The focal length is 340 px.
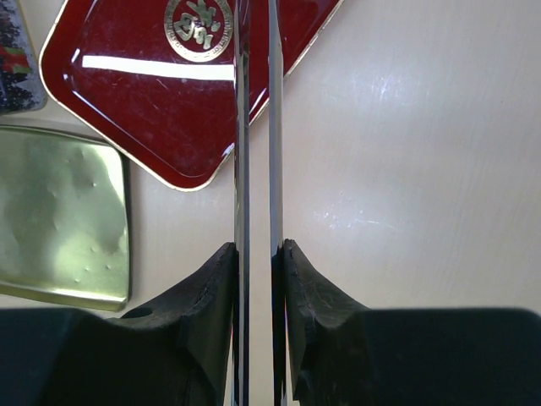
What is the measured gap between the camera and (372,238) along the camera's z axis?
30.2 centimetres

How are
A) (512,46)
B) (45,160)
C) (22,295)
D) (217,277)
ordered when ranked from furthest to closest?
(22,295), (45,160), (512,46), (217,277)

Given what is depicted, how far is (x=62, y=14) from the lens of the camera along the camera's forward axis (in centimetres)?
25.2

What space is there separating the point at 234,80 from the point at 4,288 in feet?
1.089

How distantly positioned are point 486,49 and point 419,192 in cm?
11.7

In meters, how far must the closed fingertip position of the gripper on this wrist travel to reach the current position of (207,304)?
0.069

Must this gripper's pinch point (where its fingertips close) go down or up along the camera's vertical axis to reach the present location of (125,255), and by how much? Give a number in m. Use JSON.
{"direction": "down", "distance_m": 0.030}

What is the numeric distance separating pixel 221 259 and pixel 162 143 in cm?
20.4

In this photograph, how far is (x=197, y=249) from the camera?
0.324m

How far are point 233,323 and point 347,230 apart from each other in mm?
198

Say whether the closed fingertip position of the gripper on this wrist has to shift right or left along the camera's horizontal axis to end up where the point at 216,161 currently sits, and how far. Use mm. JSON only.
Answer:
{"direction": "left", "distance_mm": 43}

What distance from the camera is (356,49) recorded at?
25.6 centimetres

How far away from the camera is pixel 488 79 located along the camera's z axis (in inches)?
9.97

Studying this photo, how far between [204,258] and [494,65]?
0.960ft

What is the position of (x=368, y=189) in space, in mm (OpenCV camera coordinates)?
(83, -14, 288)

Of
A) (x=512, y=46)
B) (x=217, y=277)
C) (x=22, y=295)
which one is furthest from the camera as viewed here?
(x=22, y=295)

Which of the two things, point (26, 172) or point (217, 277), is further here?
point (26, 172)

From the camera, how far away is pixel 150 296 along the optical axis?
346mm

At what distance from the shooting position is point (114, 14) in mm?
263

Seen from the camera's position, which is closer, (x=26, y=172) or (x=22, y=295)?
(x=26, y=172)

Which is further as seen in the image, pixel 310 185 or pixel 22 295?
pixel 22 295

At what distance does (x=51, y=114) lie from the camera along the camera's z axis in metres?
0.296

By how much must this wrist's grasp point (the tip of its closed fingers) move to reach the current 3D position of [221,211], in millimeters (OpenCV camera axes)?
(-41, -13, 160)

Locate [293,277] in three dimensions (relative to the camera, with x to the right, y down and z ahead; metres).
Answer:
(0.006, 0.022, 0.100)

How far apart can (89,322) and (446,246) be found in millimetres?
315

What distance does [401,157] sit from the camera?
0.277 m

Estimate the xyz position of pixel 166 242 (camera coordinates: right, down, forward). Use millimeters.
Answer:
(-102, 36, 324)
